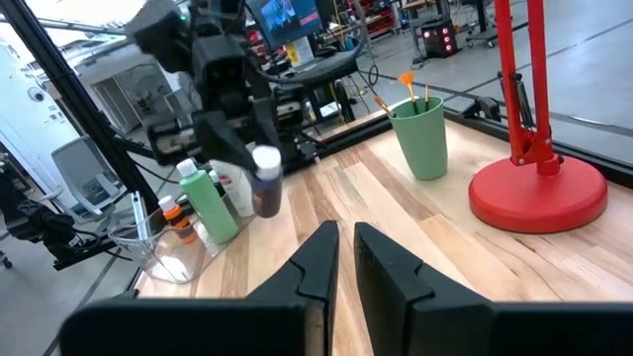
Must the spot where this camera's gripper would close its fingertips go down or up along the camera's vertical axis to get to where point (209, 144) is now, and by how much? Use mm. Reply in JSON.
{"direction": "up", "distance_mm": 56}

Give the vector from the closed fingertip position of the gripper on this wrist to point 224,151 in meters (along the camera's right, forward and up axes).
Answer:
(-0.107, 0.219, 0.048)

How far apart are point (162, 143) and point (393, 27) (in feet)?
19.426

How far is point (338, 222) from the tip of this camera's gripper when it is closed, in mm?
432

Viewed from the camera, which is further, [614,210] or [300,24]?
[300,24]

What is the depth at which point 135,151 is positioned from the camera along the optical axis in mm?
725

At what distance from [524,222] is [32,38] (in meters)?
0.897

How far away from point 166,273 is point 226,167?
0.726 ft

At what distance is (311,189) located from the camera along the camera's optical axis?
0.677 meters

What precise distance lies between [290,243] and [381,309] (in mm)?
467

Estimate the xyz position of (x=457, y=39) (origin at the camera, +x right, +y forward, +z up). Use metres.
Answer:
(2.128, 4.921, 2.174)

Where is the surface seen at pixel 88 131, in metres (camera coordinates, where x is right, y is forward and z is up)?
(-0.502, 0.697, 0.108)

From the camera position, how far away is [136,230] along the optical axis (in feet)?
2.408

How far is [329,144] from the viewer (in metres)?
0.838

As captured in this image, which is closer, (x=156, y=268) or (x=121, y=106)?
(x=156, y=268)

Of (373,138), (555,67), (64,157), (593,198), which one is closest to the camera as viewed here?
(593,198)

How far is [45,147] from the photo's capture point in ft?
11.223

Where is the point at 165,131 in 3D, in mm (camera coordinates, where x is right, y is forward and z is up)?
(-161, 337, 52)

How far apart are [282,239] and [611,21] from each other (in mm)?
4664

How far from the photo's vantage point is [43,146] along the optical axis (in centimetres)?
340.1

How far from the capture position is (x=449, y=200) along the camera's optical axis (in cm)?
48.1

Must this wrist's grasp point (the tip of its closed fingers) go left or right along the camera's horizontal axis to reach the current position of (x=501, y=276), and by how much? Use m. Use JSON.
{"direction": "right", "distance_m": 0.184}

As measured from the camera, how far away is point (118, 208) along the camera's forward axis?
3.054 meters

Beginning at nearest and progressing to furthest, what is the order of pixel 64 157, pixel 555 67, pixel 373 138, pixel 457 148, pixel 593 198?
pixel 593 198 → pixel 457 148 → pixel 373 138 → pixel 64 157 → pixel 555 67

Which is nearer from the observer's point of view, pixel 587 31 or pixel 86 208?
pixel 86 208

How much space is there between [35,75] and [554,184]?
4617 millimetres

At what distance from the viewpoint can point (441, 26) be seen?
14.581ft
